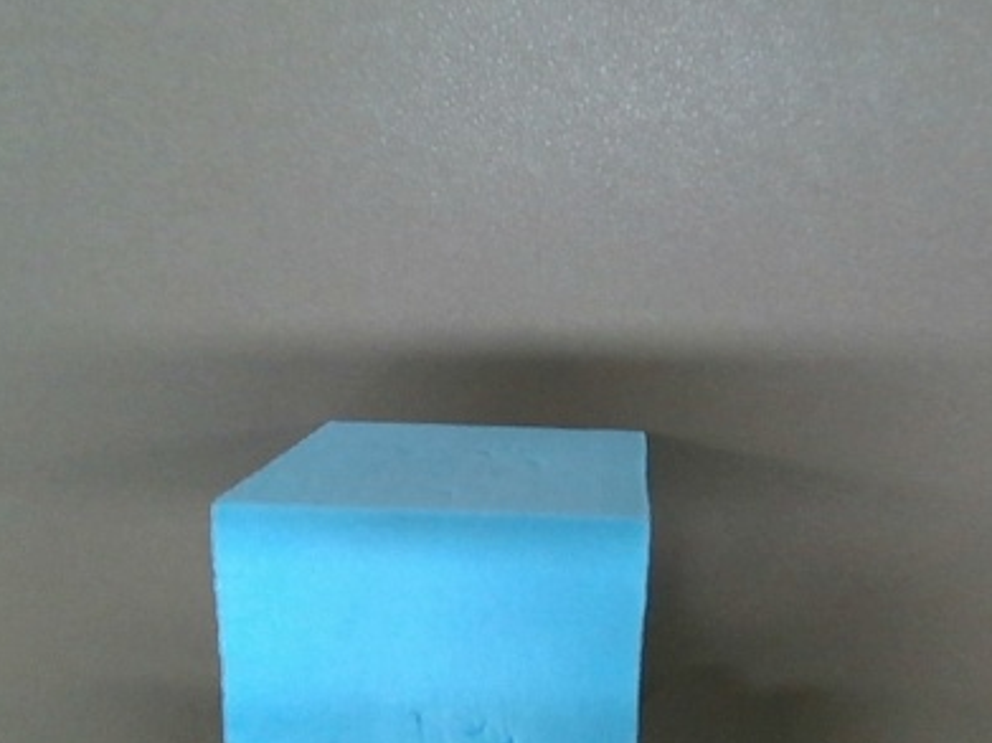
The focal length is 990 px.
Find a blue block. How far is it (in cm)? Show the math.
Location: (432, 581)
Edge pixels: (222, 654), (638, 665)
Span in the image = sqrt((638 - 222)**2 + (665 - 654)**2) = 416 px
Real span ~ 5.7 cm
Distance = focal length * real span / span in the image = 990 * 5.7 / 416 = 13.6 cm
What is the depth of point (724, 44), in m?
0.177
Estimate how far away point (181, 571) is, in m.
0.194
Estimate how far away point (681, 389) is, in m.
0.188
